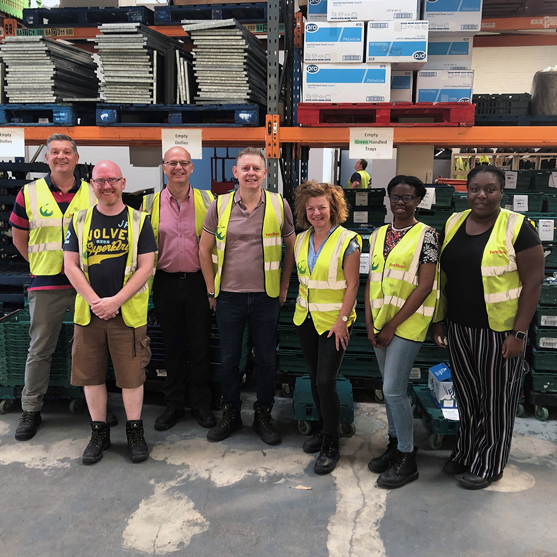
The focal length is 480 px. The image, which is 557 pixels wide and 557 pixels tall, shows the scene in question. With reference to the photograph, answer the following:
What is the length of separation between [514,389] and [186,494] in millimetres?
2121

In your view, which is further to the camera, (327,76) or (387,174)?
(387,174)

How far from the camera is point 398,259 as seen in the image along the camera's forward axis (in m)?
2.84

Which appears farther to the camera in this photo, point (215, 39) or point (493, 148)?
point (493, 148)

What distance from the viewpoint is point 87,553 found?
2.49 metres

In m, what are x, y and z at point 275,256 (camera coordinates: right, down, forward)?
(-0.02, -0.16, 3.45)

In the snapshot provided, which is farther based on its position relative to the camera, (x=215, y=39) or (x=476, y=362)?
(x=215, y=39)

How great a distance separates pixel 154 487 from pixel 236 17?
4351mm

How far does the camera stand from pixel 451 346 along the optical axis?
3.07 m

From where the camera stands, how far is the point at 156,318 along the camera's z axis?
3.98 metres

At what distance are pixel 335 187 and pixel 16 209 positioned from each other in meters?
2.39

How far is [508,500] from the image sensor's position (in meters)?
2.93

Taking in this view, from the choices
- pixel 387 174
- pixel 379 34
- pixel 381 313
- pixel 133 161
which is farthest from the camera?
pixel 387 174

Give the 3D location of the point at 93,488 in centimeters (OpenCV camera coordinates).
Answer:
(-118, 134, 305)

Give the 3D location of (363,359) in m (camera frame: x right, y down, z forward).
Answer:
(0.76, 0.73, 4.30)

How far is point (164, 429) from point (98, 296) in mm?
1250

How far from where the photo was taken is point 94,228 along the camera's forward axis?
10.6 ft

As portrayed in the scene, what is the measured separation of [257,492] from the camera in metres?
3.02

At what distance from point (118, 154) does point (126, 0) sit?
5.39 meters

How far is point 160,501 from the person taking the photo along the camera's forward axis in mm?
2927

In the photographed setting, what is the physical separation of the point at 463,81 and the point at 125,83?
289 cm

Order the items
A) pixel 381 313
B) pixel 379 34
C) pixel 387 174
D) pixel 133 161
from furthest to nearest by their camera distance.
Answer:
pixel 387 174 > pixel 133 161 > pixel 379 34 > pixel 381 313

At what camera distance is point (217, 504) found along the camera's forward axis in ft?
9.52
